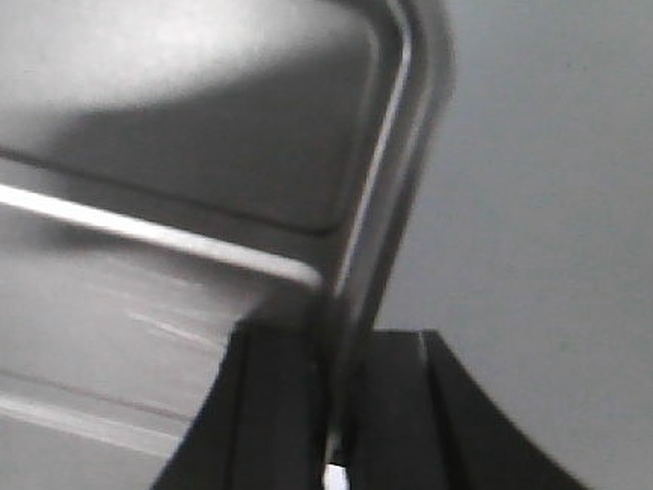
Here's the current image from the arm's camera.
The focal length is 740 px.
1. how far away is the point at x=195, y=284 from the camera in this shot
125 millimeters
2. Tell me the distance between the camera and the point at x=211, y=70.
115 millimeters
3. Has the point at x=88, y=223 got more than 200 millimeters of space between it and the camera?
No
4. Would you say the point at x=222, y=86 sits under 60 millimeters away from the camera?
No
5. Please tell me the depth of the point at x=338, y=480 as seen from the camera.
126 millimeters
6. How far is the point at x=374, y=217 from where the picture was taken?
113 millimeters
